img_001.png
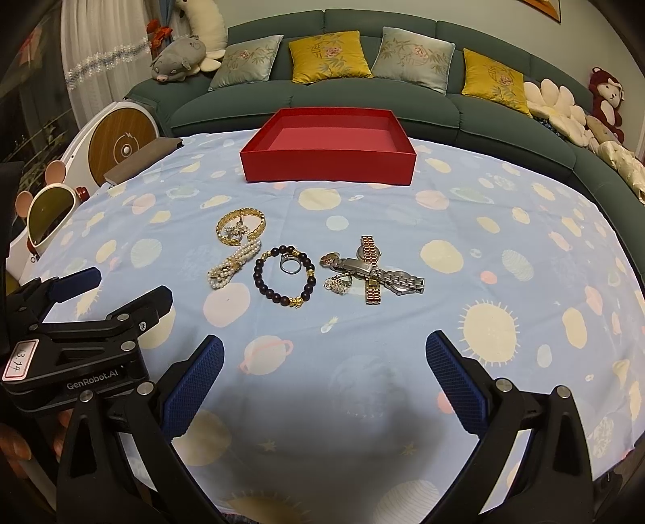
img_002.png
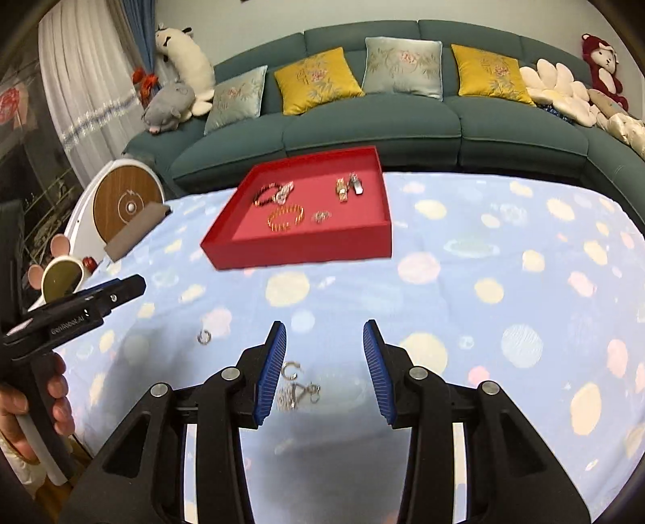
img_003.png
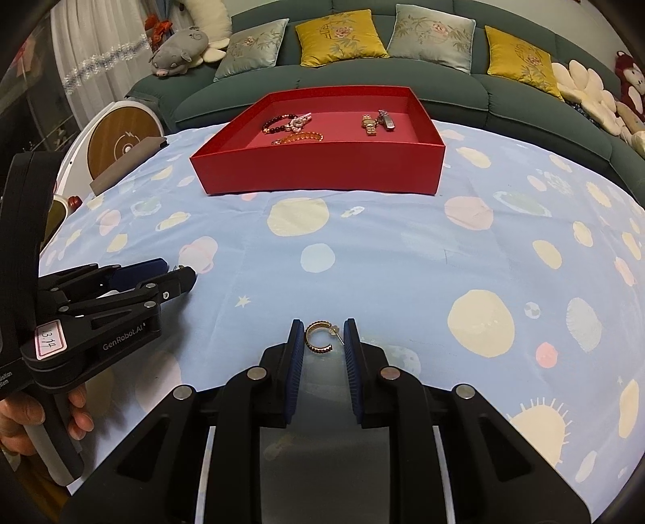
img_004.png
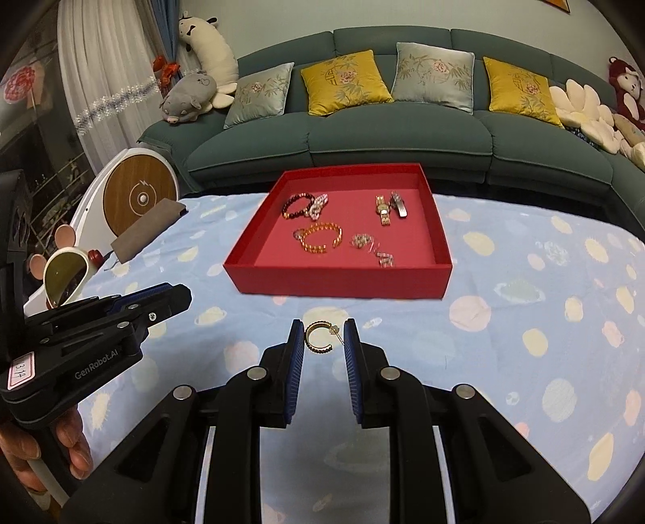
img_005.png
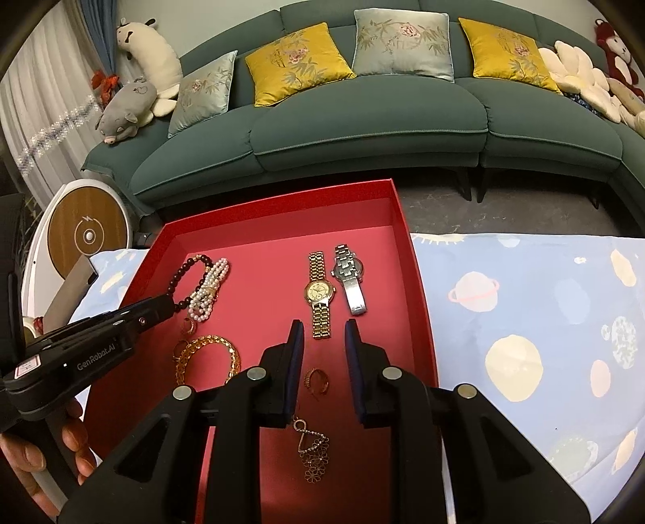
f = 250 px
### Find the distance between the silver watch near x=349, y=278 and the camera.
6.9 inches

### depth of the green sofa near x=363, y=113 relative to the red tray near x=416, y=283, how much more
17.6 inches

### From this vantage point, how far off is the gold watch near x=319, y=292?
7.2 inches

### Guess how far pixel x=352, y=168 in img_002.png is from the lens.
17.4 inches

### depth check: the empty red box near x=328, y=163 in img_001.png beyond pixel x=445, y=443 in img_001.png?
Yep

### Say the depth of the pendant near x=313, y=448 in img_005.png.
4.5 inches

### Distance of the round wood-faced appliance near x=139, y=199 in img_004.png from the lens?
36.4 inches

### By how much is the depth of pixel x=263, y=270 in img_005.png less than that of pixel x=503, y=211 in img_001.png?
2.7 inches

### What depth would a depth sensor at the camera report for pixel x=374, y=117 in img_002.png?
31.9 inches

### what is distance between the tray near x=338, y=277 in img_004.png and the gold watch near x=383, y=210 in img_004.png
6.6 inches

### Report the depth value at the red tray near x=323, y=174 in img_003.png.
8.2 inches

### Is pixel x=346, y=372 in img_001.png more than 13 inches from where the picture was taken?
Nope

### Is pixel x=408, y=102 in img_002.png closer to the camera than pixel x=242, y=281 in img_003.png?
Nope

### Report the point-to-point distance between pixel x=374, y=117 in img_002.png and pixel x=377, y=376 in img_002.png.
37.3 inches

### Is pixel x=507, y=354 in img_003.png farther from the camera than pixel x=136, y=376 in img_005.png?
Nope

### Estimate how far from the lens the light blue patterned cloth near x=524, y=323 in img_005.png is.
5.0 inches

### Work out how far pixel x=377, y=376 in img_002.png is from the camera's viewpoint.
3.5 inches

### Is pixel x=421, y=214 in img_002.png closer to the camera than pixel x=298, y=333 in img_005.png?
Nope

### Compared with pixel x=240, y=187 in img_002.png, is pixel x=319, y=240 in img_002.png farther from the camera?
Nope

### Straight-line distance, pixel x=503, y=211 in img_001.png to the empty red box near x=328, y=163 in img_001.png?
10.4 inches

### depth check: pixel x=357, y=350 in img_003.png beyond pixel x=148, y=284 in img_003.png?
Nope

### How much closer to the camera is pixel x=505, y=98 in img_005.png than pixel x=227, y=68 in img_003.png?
21.2 inches

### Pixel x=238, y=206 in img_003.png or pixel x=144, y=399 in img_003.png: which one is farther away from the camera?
Pixel x=238, y=206 in img_003.png

